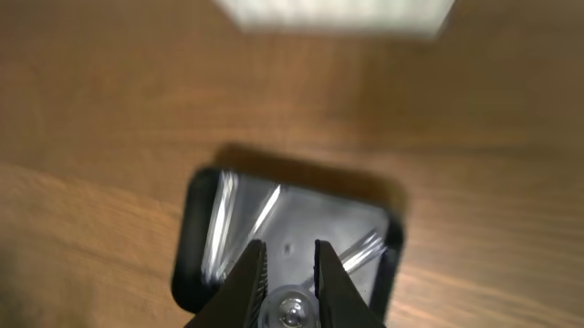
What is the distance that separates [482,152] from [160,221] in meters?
0.32

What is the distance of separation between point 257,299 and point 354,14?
26.8 centimetres

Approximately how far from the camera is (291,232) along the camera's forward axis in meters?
0.28

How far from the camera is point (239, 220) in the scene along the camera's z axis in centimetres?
29.7

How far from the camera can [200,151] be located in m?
0.31

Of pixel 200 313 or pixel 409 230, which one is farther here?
pixel 409 230

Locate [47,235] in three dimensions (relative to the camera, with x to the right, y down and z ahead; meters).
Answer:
(-0.298, 0.084, 0.360)

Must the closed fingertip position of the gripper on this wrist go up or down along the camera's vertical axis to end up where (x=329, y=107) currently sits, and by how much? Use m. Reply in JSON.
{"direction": "up", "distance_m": 0.085}

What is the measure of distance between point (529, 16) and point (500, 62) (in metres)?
0.04

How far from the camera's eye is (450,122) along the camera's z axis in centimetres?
25.8

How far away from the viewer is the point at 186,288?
0.28m

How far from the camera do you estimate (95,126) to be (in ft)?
1.14

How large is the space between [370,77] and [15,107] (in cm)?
44.0

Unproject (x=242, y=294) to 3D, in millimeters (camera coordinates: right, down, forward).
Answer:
(-12, 31, 72)

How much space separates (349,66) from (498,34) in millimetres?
126

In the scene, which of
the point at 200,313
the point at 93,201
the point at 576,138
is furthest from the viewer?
the point at 93,201

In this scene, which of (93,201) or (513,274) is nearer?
(513,274)

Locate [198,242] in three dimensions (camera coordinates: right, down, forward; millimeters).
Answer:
(-91, 74, 290)

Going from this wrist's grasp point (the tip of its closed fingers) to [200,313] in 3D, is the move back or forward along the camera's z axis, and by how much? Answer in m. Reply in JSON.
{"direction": "back", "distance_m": 0.036}

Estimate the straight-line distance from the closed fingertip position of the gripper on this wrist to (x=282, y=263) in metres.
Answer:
0.20

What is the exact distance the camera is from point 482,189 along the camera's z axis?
250 mm

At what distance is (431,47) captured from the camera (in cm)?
26.2

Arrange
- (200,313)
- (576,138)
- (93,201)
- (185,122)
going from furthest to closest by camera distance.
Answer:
(93,201) → (185,122) → (576,138) → (200,313)

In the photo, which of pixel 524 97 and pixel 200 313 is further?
pixel 524 97

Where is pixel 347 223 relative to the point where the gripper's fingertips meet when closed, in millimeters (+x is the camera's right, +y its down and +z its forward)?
(50, 23, 175)

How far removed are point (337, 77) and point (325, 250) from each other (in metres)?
0.22

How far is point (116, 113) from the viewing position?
0.34 meters
